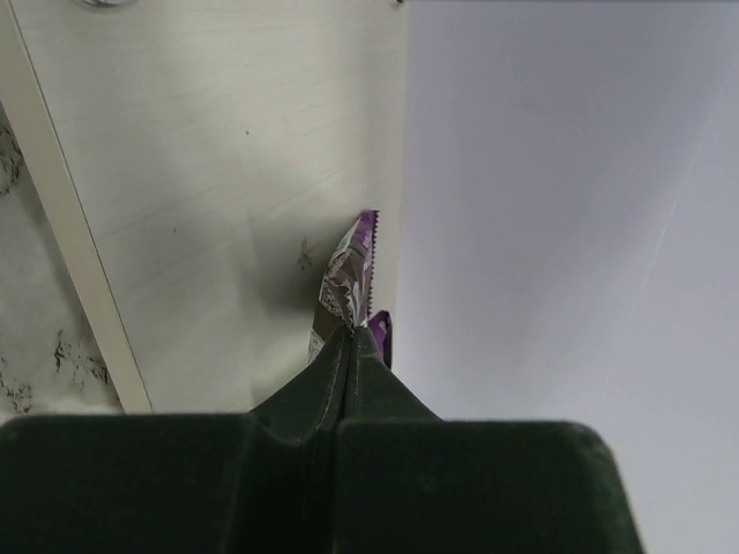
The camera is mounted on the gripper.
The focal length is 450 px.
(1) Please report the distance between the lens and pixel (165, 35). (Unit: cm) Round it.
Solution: about 11 cm
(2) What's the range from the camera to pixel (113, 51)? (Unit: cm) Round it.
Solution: about 10 cm
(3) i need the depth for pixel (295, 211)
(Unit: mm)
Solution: about 185 mm
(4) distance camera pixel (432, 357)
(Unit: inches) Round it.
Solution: about 20 in
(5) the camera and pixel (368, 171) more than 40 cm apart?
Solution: no
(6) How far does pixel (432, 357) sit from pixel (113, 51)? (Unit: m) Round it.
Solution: about 0.45 m
